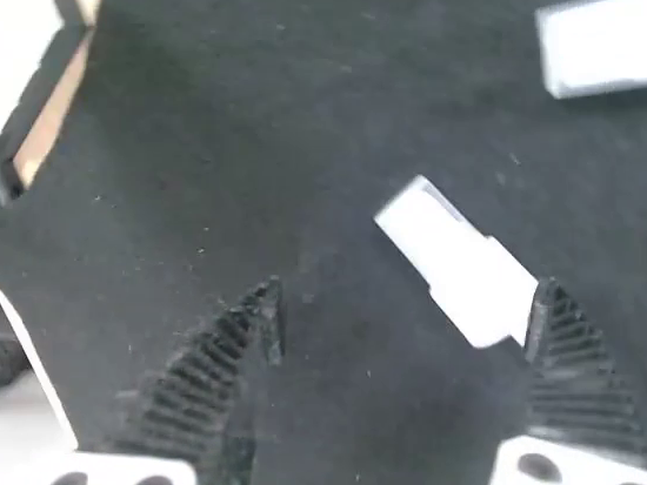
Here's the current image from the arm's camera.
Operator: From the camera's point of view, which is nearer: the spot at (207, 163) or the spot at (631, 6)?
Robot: spot at (631, 6)
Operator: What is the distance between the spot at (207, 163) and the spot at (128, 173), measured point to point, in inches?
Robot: 1.0
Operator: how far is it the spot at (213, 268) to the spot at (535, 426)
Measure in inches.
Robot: 4.5
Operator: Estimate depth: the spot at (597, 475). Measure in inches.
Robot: 2.9
